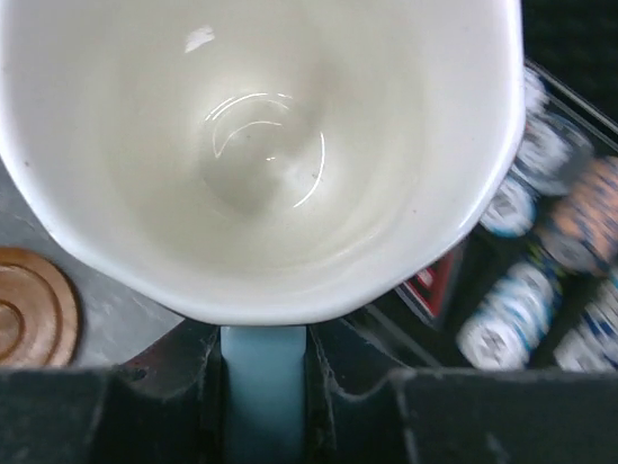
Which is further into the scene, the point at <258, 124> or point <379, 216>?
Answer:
The point at <258, 124>.
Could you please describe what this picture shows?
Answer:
A close-up view into an empty white cup or bowl near a dark gripper, with a round brown wooden object on the left and several blurry items in a dark area on the right.
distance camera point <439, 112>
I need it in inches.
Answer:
3.6 in.
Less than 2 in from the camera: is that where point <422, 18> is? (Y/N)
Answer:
N.
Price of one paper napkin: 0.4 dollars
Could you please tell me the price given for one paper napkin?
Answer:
The price given for one paper napkin is 0.4 dollars.
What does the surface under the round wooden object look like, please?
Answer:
A plain grey surface.
